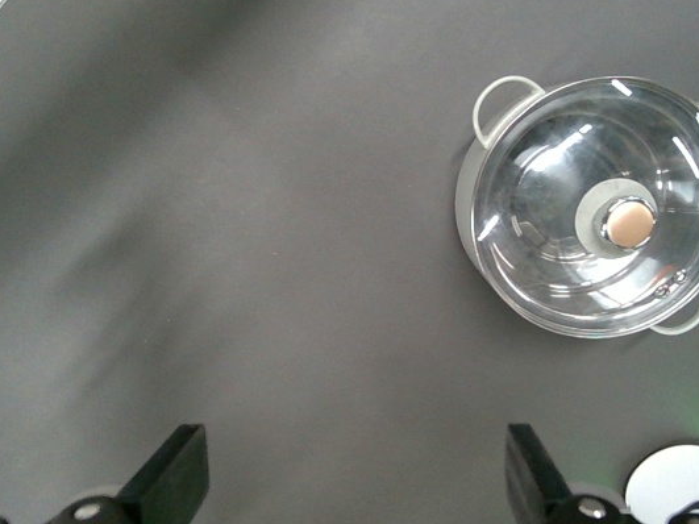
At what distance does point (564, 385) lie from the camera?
62.8 cm

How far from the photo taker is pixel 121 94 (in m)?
0.597

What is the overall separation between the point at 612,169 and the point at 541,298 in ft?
0.550

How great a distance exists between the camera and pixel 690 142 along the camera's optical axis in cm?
44.4

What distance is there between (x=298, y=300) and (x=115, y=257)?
0.232 metres

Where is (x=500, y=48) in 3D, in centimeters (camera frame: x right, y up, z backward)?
(16.6, 23.5, -54.7)

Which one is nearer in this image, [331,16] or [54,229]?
[331,16]

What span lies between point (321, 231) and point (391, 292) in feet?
0.370

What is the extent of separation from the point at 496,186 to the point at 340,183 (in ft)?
0.612

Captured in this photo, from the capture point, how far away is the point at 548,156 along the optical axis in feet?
1.741

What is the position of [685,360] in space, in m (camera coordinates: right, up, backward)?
(0.419, -0.122, -0.606)

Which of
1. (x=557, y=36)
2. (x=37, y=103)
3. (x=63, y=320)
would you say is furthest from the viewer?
(x=63, y=320)

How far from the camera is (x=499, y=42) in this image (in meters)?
0.546

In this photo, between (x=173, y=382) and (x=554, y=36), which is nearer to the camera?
(x=554, y=36)

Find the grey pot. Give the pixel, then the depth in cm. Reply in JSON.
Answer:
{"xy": [600, 206], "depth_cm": 40.5}

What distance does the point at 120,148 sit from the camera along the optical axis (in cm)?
61.1

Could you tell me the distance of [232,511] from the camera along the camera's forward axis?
71.3cm

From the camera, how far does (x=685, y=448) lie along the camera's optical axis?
62.2 centimetres
